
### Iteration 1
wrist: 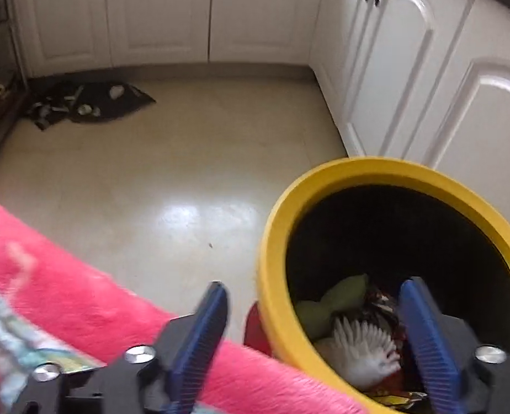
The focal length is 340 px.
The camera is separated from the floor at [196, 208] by 94.3 centimeters.
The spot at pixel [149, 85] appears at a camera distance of 134.7 centimeters.

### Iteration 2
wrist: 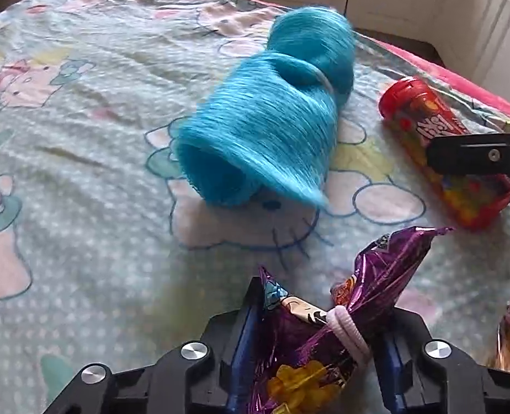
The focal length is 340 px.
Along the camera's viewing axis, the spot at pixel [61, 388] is 9.8 centimeters out.
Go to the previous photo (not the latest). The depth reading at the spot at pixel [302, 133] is 118.5 centimeters.
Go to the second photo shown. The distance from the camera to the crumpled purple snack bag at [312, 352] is 9.0 centimeters.

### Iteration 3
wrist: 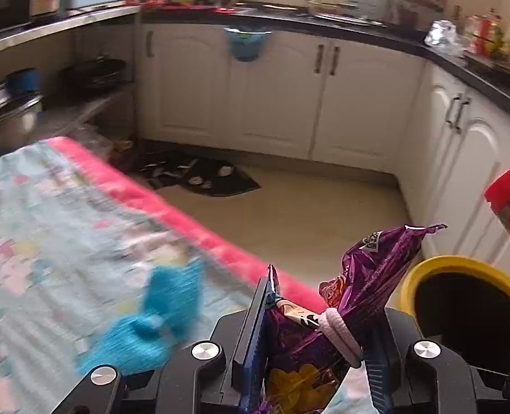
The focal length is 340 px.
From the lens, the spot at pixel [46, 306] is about 30.8 centimeters away.
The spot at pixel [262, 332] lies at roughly 8.9 centimeters from the camera.
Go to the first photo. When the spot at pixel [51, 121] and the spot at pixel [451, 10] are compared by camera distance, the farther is the spot at pixel [51, 121].
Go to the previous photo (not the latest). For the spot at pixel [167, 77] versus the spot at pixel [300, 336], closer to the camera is the spot at pixel [300, 336].
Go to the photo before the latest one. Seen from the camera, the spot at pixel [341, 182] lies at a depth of 16.0 centimeters.
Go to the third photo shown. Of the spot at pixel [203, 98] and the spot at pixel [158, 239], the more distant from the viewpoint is the spot at pixel [203, 98].
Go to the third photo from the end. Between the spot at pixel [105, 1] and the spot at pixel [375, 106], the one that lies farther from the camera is the spot at pixel [105, 1].
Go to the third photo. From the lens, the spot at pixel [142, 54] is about 140.5 centimeters away.
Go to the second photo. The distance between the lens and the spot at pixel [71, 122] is 18.4 centimeters.
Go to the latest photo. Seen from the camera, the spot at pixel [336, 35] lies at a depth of 123.7 centimeters.
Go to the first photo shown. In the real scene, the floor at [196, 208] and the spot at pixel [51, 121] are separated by 77.3 centimeters, point to point.
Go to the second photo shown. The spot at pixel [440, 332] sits 11.3 centimeters from the camera.
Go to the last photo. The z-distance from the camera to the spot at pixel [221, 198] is 147.6 centimeters.
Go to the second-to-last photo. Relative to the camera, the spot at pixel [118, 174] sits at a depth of 15.9 centimeters.
